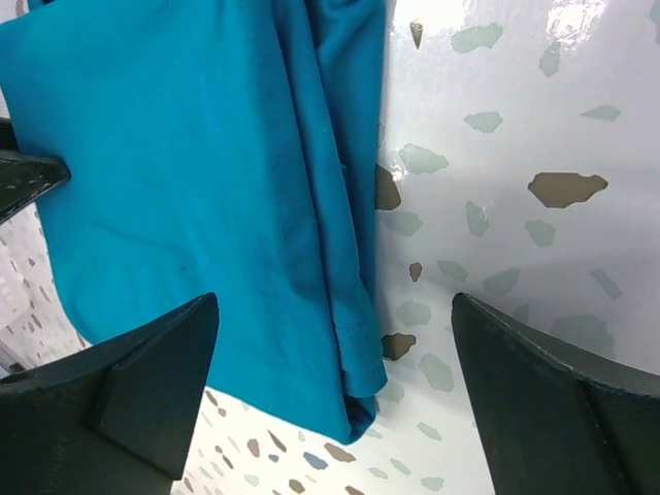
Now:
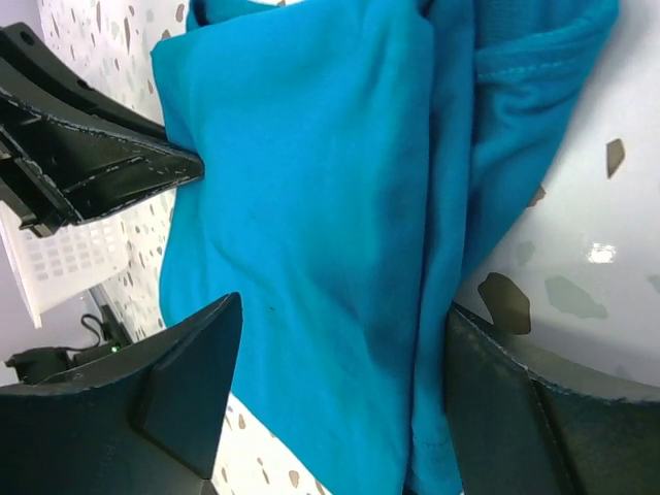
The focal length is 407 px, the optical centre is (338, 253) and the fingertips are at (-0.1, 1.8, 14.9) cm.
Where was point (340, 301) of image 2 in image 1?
[247, 231]
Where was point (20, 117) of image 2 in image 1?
out of view
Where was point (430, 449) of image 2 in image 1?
[350, 332]
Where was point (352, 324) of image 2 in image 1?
[263, 247]
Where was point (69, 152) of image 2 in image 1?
out of view
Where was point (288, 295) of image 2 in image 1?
[197, 247]
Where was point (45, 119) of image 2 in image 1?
out of view
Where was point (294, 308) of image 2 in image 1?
[205, 258]
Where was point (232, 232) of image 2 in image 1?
[123, 210]
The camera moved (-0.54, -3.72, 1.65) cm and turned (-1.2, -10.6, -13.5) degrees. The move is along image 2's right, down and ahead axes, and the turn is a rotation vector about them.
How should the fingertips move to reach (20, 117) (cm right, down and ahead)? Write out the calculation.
In image 1: out of view, so can't triangulate
Estimated depth ≈ 20.0 cm
Right of the camera ≈ -15.9 cm
Down from the camera ≈ -6.8 cm
Offset = (right, down, depth) - fingertips = (-15.9, -6.8, 20.0) - (-0.1, 1.8, 14.9) = (-15.8, -8.6, 5.1) cm
Between the fingers? no
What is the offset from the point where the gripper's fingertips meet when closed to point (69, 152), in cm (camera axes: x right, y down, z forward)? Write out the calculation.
In image 1: out of view, so can't triangulate
Estimated depth ≈ 22.1 cm
Right of the camera ≈ -14.8 cm
Down from the camera ≈ -5.6 cm
Offset = (right, down, depth) - fingertips = (-14.8, -5.6, 22.1) - (-0.1, 1.8, 14.9) = (-14.7, -7.4, 7.2) cm
Between the fingers? no
